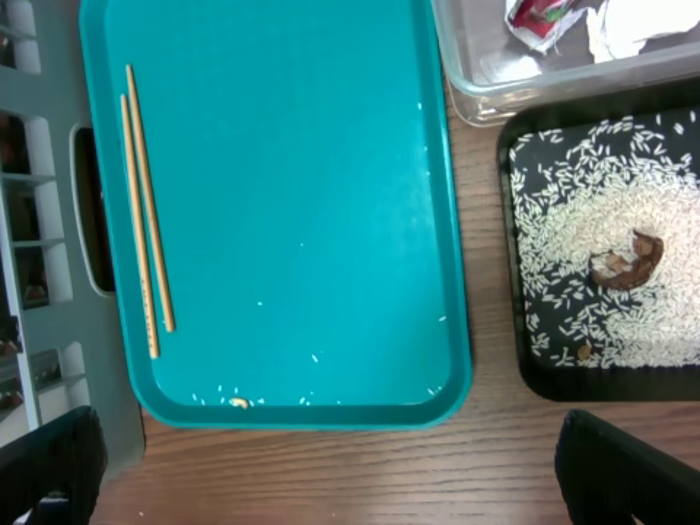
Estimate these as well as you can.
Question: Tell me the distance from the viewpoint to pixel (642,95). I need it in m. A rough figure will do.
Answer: 0.30 meters

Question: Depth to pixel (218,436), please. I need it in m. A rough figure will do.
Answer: 0.43 meters

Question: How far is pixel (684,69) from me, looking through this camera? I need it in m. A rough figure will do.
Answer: 0.28 meters

